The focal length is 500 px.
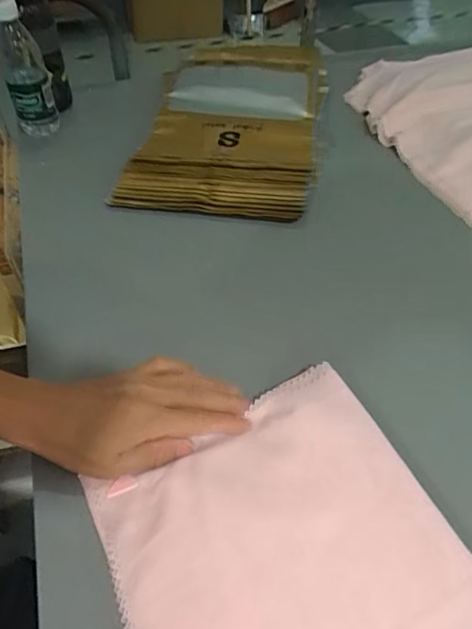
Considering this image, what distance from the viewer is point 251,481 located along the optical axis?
373mm

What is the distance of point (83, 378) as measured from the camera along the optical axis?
0.410 metres

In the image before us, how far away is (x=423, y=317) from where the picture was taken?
1.910ft

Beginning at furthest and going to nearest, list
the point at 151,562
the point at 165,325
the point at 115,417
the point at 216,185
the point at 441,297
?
the point at 165,325, the point at 216,185, the point at 441,297, the point at 115,417, the point at 151,562

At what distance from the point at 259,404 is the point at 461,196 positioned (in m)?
0.442

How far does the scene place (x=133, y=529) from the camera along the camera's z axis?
0.353 m

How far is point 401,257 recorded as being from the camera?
1.965ft

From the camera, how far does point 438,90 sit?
2.572 ft

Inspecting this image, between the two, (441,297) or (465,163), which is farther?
(465,163)

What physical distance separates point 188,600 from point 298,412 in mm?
155

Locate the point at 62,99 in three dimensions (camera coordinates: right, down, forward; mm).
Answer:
(-270, -336, 785)

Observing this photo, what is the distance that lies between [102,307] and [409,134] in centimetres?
51.7

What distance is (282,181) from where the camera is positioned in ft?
2.084

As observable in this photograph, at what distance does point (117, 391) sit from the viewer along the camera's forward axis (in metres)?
0.388

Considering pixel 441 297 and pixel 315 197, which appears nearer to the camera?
pixel 441 297

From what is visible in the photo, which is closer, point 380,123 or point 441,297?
point 441,297

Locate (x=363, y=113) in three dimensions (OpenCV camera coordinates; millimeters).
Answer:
(203, -320, 795)

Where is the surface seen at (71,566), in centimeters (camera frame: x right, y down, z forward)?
(-12.1, 18.5, 37.3)

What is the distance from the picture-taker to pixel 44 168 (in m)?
0.710

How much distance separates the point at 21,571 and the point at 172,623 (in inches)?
7.10

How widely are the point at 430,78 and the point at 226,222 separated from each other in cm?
48.0

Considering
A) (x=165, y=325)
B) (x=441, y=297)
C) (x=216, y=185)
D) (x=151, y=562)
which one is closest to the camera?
(x=151, y=562)

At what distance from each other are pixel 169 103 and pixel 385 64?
1.331 feet
